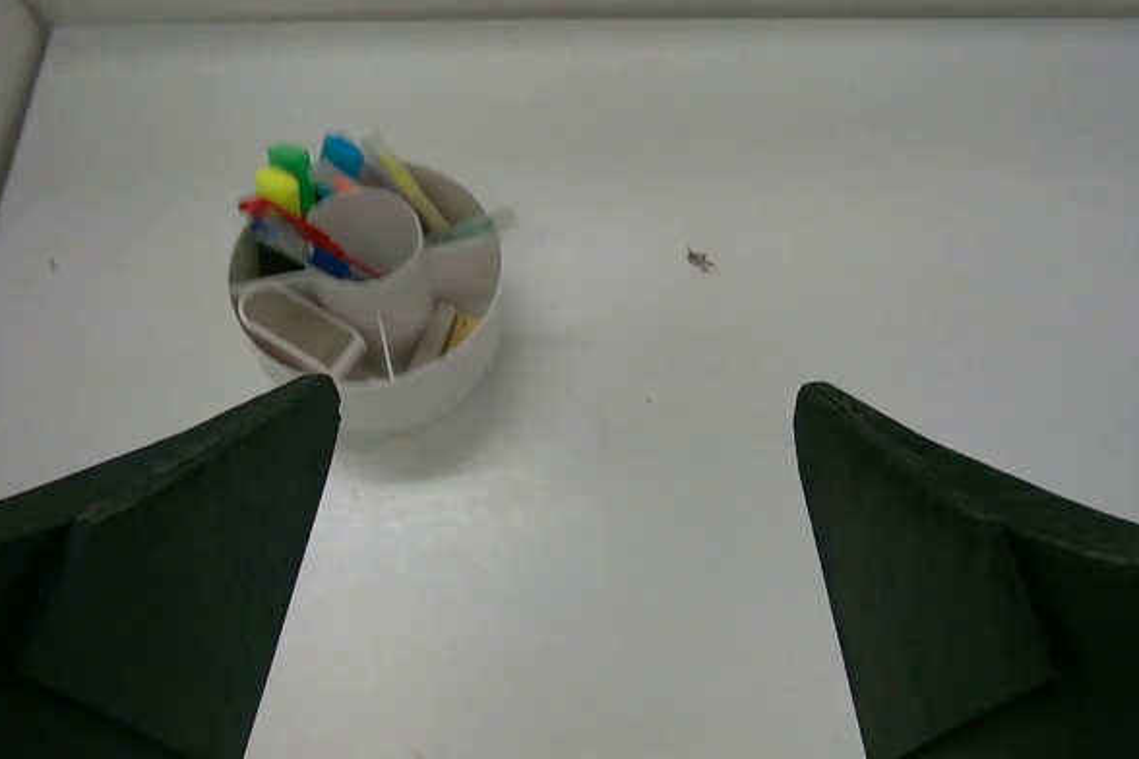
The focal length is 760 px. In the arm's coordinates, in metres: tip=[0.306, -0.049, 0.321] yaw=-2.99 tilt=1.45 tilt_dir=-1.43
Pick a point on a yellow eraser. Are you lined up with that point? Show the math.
Yellow eraser: at (276, 186)
Spot straight below the gripper: (510, 642)
Error right in the image ≈ -0.140 m
Error up in the image ≈ 0.200 m
Image right, in the arm's axes = (cos(yaw), sin(yaw)) = (cos(-2.99), sin(-2.99)) = (-0.989, -0.151)
Image up, in the arm's axes = (-sin(yaw), cos(yaw)) = (0.151, -0.989)
Move = error right · image right + error up · image up = -0.140 · (-0.989, -0.151) + 0.200 · (0.151, -0.989) = (0.169, -0.177) m
Goal = tip + move = (0.306, -0.049) + (0.169, -0.177) = (0.475, -0.226) m
Distance to move = √(0.169² + (-0.177)²) = 0.245 m
Lined up (within 0.02 m)? 0.245 ≥ 0.02, so no
